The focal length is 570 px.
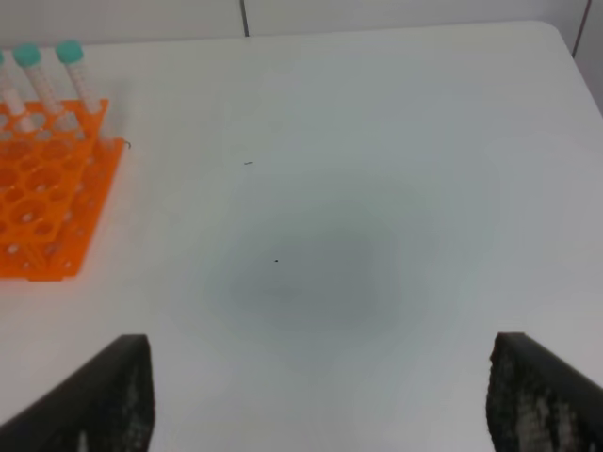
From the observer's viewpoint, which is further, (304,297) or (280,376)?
(304,297)

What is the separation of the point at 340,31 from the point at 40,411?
65.9cm

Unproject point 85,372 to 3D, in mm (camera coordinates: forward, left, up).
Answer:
(111, 42, -28)

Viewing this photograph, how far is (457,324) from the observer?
16.43 inches

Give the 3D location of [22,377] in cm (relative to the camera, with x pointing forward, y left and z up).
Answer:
(9.6, 4.7, -2.5)

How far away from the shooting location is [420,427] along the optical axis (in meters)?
0.369

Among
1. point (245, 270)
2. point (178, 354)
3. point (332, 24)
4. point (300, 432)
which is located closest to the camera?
point (300, 432)

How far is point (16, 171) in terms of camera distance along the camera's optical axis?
18.77 inches

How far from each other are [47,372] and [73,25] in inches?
27.25

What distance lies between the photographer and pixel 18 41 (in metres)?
0.710

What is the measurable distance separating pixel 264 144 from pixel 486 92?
239 millimetres

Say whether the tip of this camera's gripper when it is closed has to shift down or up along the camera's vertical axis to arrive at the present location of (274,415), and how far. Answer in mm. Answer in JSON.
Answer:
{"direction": "down", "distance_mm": 95}

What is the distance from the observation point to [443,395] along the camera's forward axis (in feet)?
1.255

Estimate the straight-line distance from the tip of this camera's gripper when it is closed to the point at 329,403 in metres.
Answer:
0.277

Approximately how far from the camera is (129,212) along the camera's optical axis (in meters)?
0.509

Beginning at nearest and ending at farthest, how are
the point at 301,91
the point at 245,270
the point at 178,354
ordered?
the point at 178,354 < the point at 245,270 < the point at 301,91

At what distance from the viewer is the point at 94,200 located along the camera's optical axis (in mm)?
506

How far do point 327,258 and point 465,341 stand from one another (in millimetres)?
124

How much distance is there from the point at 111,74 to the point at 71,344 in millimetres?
599

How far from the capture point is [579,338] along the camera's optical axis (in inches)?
15.97

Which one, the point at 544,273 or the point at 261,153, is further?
the point at 261,153

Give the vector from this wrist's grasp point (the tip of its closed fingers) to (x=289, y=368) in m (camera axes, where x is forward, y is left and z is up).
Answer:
(0.280, 0.012, -0.069)

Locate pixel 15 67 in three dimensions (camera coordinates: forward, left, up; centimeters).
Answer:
(66.8, 33.2, 18.4)

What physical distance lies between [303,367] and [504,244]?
0.193 m

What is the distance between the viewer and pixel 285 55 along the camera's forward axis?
663 mm

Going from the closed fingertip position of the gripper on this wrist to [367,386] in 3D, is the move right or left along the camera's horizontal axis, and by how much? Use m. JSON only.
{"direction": "right", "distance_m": 0.041}
